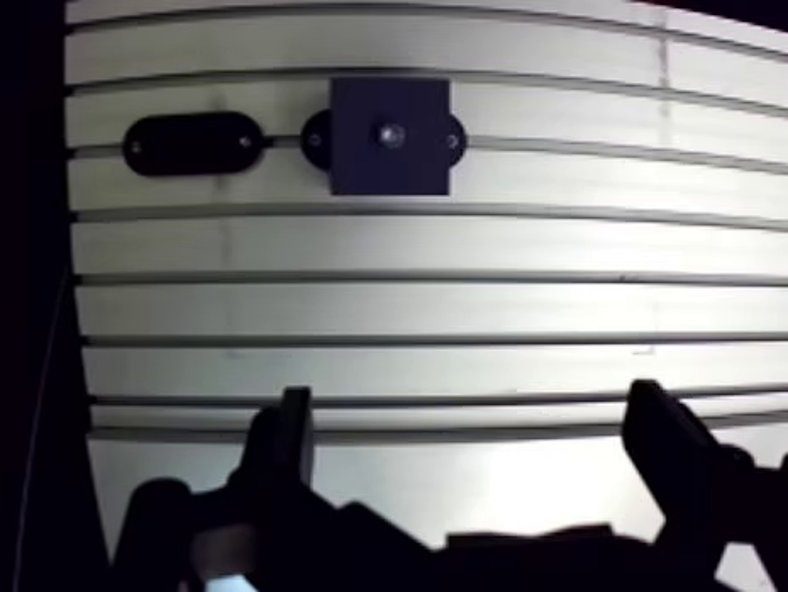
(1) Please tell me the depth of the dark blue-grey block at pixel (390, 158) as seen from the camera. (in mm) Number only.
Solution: 395
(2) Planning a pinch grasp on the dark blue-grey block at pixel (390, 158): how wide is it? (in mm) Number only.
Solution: 71
